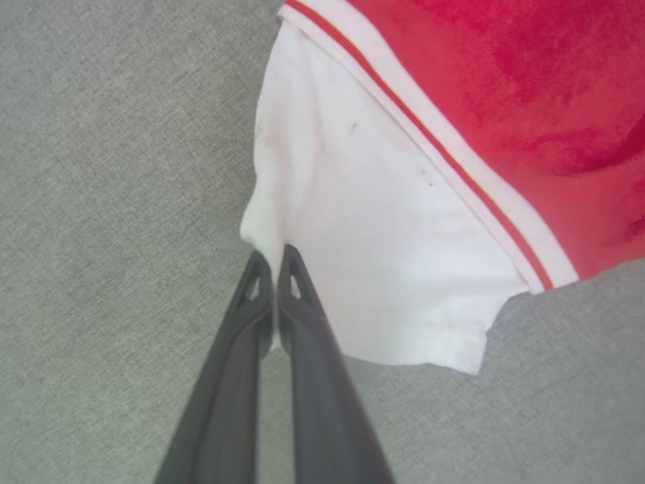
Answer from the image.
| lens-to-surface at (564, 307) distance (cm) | 15.4 |
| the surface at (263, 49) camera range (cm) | 13.1 |
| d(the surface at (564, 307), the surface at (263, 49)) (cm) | 17.3 |
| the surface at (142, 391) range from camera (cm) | 14.6 |
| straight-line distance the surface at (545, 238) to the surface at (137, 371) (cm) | 18.7 |
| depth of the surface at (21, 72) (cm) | 12.9 |
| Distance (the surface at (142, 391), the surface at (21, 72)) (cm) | 15.7 |
